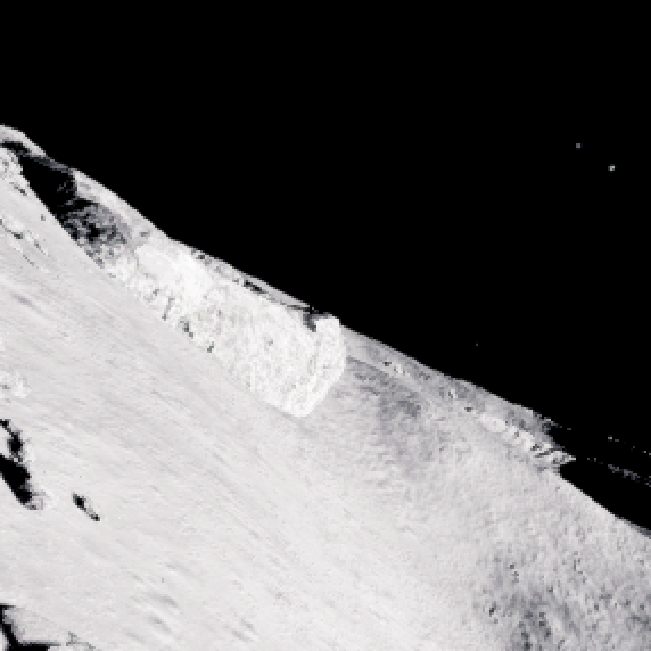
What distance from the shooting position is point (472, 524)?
60.3 meters

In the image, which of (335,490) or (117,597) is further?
(335,490)

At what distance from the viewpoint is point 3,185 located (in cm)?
4098

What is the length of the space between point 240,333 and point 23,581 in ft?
124

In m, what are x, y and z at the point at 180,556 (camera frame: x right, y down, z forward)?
(-3.41, 5.78, 18.15)

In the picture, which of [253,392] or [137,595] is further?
[253,392]

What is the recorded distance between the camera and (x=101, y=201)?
46.4m

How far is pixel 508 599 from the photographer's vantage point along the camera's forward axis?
51873 millimetres

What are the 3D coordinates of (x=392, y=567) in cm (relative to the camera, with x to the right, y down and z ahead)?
(421, 1524, 4361)

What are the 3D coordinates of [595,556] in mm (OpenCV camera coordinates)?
(28033, 24193, 69563)

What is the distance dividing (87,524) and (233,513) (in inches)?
341

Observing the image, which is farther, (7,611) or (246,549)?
(246,549)

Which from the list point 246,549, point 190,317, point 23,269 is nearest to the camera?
point 246,549

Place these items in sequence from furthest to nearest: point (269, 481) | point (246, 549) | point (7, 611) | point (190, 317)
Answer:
point (190, 317) > point (269, 481) > point (246, 549) > point (7, 611)

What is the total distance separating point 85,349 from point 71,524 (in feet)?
38.6

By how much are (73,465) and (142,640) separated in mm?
5392

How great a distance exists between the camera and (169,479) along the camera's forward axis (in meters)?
21.8

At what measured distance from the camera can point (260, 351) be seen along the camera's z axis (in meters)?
50.8

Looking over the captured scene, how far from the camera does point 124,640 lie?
42.9ft

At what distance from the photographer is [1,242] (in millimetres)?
30374

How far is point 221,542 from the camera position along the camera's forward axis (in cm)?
2104

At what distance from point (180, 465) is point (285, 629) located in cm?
650

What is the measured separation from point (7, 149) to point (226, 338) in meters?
16.1
